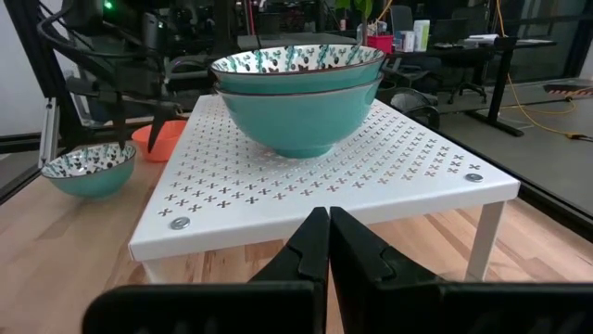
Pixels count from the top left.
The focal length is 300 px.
The spot at pixel (83,297) lies at roughly twenty-nine centimetres from the camera.
Taking depth into account, the spot at pixel (544,177) and the spot at pixel (321,108) are two hundred fifty-two centimetres apart.
The actual distance between the spot at pixel (83,297) and the spot at pixel (553,144) is close to three hundred twenty-six centimetres.
Measured in 3D, the distance from the spot at pixel (216,122) to the spot at pixel (172,179) is thirteen centimetres.
Relative to the camera, the spot at pixel (216,122) sits at a depth of thirty-two centimetres.
The distance between the lens and the spot at pixel (553,144) is two hundred fifty-one centimetres.
The camera sees the spot at pixel (172,179) at a depth of twenty centimetres.
Between the spot at pixel (579,234) and the spot at pixel (321,108), the object deeper in the scene is the spot at pixel (579,234).
